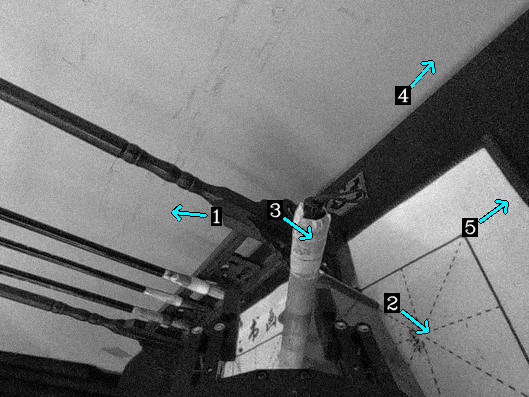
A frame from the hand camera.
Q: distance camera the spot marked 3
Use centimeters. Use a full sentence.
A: In camera coordinates, the spot marked 3 has a depth of 14.4 cm.
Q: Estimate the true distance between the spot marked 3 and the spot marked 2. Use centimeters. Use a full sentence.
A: The direct distance between the spot marked 3 and the spot marked 2 works out to 12.4 cm.
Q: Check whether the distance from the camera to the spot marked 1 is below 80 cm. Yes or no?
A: yes
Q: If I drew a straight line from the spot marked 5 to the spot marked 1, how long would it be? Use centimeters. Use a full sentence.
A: The direct distance between the spot marked 5 and the spot marked 1 works out to 35.7 cm.
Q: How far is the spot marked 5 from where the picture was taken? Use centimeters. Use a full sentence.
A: The spot marked 5 is at a depth of 19.5 cm.
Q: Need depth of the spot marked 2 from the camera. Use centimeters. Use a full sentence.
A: In camera coordinates, the spot marked 2 has a depth of 20.5 cm.
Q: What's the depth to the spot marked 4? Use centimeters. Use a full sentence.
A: The estimated depth of the spot marked 4 from the camera is 28.1 cm.
